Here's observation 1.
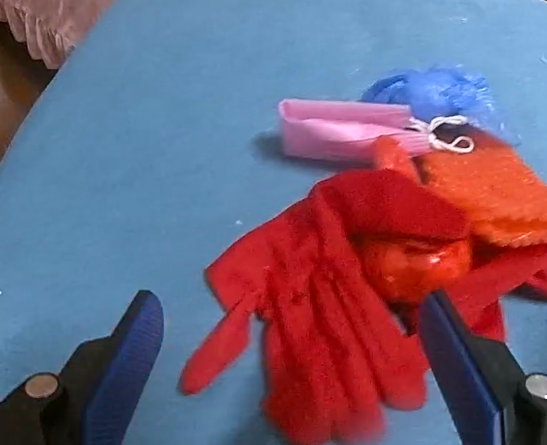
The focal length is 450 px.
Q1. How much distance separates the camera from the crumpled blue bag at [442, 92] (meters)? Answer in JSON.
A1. {"estimate_m": 0.250}

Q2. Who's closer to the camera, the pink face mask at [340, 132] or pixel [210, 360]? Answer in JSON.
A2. {"estimate": "pixel [210, 360]"}

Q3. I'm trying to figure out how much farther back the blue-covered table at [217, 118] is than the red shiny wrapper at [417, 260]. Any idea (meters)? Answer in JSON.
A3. {"estimate_m": 0.122}

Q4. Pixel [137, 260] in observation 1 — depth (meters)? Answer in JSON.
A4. {"estimate_m": 0.237}

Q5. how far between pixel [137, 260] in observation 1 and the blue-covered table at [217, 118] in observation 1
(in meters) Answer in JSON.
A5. {"estimate_m": 0.119}

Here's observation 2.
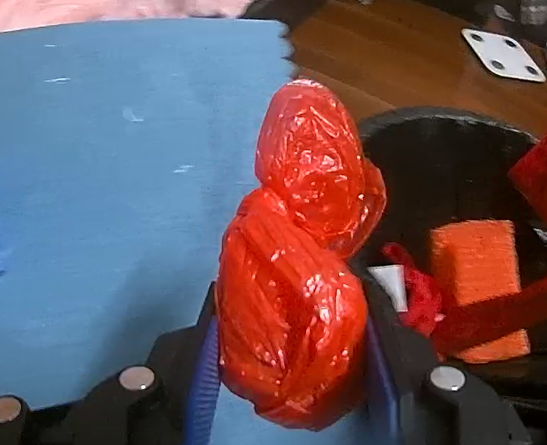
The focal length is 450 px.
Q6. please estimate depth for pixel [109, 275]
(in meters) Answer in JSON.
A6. {"estimate_m": 0.276}

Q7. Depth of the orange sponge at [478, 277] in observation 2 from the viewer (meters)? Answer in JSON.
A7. {"estimate_m": 0.404}

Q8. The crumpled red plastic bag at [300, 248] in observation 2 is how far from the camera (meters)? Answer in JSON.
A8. {"estimate_m": 0.104}

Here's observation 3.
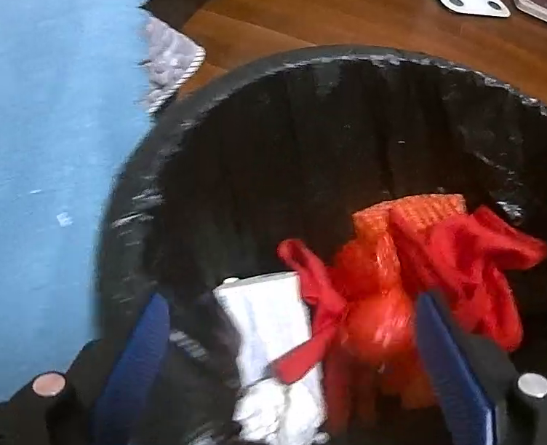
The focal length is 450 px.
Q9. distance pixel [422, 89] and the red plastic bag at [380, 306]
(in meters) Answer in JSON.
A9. {"estimate_m": 0.159}

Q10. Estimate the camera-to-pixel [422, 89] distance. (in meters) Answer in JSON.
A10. {"estimate_m": 0.305}

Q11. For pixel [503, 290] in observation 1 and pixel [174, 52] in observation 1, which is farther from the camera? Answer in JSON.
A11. {"estimate": "pixel [174, 52] in observation 1"}

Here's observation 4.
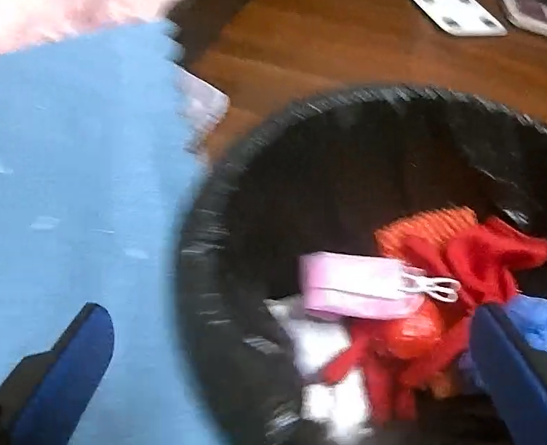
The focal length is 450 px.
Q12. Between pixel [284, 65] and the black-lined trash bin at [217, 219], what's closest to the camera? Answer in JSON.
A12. {"estimate": "black-lined trash bin at [217, 219]"}

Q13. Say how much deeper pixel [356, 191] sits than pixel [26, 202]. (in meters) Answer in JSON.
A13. {"estimate_m": 0.089}

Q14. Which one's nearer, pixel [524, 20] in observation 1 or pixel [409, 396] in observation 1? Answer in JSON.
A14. {"estimate": "pixel [409, 396] in observation 1"}

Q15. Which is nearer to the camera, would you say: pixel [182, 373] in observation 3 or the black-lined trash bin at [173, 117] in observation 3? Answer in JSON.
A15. {"estimate": "pixel [182, 373] in observation 3"}

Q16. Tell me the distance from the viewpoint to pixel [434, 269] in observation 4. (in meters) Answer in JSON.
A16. {"estimate_m": 0.340}

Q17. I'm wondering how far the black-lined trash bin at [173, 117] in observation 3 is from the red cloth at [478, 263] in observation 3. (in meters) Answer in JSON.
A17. {"estimate_m": 0.237}

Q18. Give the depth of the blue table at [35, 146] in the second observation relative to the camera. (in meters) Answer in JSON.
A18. {"estimate_m": 0.328}

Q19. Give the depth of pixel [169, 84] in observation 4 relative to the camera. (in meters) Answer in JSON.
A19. {"estimate_m": 0.351}

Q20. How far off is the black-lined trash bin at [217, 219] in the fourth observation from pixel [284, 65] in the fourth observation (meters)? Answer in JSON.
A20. {"estimate_m": 1.032}

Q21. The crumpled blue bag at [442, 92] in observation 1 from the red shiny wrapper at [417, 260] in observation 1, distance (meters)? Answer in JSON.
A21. {"estimate_m": 0.124}

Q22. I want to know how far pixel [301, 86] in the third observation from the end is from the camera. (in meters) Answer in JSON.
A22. {"estimate_m": 0.123}

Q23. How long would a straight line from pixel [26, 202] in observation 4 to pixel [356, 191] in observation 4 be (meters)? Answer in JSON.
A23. {"estimate_m": 0.251}

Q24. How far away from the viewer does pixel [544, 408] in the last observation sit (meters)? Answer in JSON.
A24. {"estimate_m": 0.073}

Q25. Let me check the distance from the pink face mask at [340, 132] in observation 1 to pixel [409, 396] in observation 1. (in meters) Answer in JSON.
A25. {"estimate_m": 0.142}

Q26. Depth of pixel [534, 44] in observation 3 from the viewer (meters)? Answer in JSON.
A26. {"estimate_m": 1.243}

